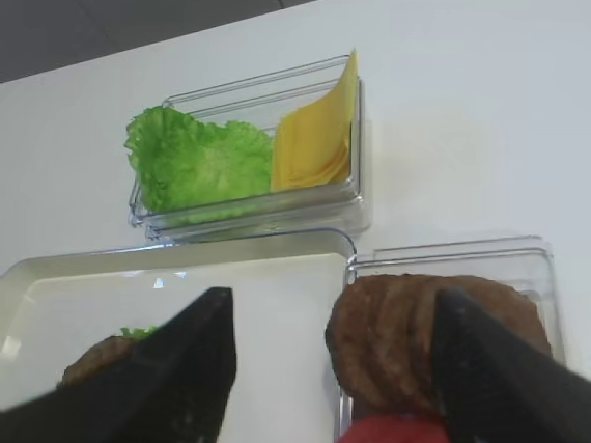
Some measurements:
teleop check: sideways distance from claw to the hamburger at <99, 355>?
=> My estimate is 7 in to the left.
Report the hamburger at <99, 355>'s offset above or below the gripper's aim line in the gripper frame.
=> Move 7 in down.
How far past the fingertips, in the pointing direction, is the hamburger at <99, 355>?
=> 9 in or so.
